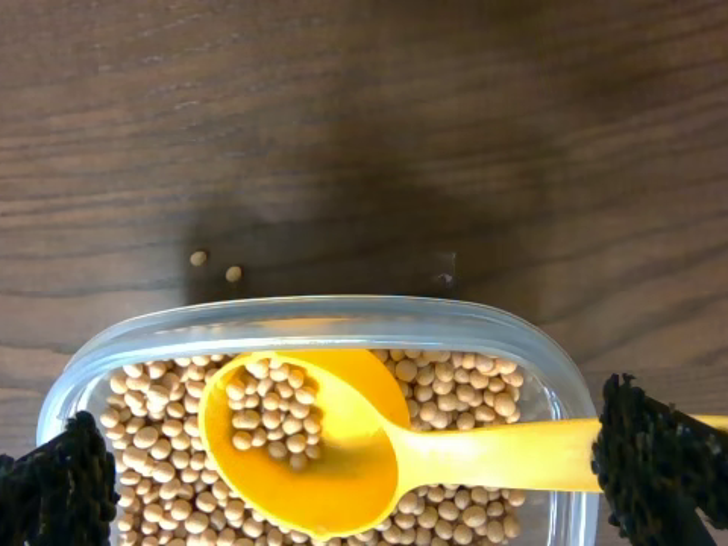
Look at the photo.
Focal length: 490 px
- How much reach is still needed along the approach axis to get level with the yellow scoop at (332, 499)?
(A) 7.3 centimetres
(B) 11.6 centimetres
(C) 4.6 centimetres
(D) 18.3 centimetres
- (C)
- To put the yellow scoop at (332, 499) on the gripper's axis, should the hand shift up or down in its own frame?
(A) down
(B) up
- (A)
